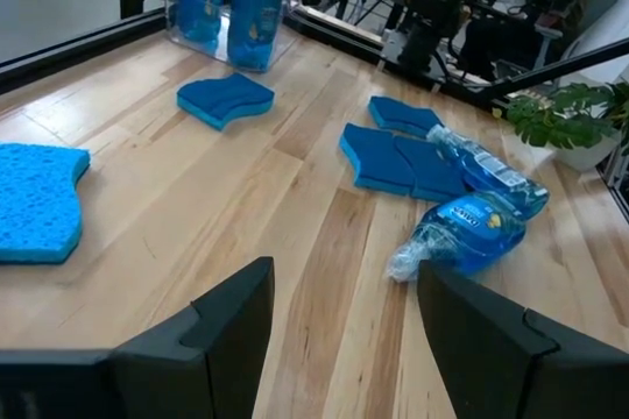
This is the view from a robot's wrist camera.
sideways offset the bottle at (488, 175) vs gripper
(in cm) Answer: right: 18.6
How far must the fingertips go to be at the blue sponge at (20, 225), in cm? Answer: 23.8
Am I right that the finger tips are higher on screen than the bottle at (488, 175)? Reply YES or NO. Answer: NO
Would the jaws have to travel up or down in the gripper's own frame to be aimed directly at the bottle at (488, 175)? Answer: down
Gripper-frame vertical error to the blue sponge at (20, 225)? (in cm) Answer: down: 3.3
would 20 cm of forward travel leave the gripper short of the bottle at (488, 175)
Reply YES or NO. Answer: YES
